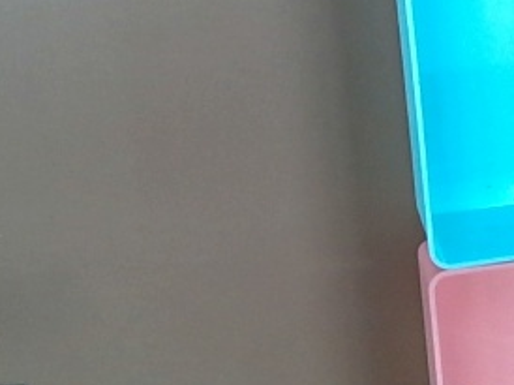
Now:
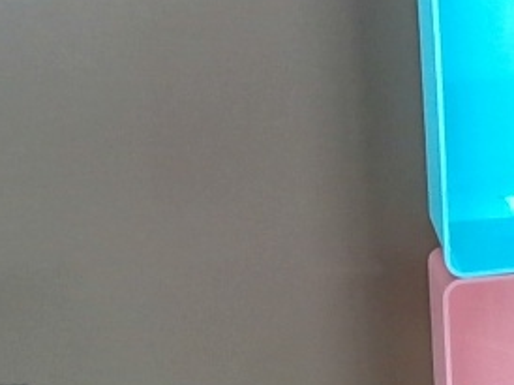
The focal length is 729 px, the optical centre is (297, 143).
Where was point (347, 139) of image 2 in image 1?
[331, 134]
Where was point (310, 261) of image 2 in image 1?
[299, 258]
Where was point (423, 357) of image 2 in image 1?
[416, 351]
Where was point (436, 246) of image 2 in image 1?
[423, 239]
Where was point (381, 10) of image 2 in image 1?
[360, 2]
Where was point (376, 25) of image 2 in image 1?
[354, 18]
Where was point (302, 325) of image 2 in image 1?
[294, 323]
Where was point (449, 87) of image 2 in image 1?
[431, 77]
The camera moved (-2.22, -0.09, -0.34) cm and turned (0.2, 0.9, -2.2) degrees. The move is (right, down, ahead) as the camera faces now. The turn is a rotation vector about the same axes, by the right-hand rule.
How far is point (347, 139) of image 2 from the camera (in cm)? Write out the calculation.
Match in image 1: (331, 134)
Lens distortion: small
Corrected for the turn = (331, 134) rotated by (-0.2, -0.9, 2.2) degrees = (320, 138)
Parallax in x = 320 - 347 = -27 px
Pixels from centre = 320 - 297 = 23 px
Depth = (focal length * move right - pixels from centre * move ahead) / parallax = (729 * (-2.22) - 23 * (-0.34)) / (-27) = (-1618.38 - (-7.82)) / (-27) = -1610.56 / (-27) = 59.7 cm
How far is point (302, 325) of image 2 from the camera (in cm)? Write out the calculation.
Match in image 1: (294, 323)
Lens distortion: small
Corrected for the turn = (294, 323) rotated by (-0.2, -0.9, 2.2) degrees = (276, 325)
Parallax in x = 276 - 302 = -26 px
Pixels from centre = 276 - 297 = -21 px
Depth = (focal length * move right - pixels from centre * move ahead) / parallax = (729 * (-2.22) - (-21) * (-0.34)) / (-26) = (-1618.38 - 7.14) / (-26) = -1625.52 / (-26) = 62.5 cm
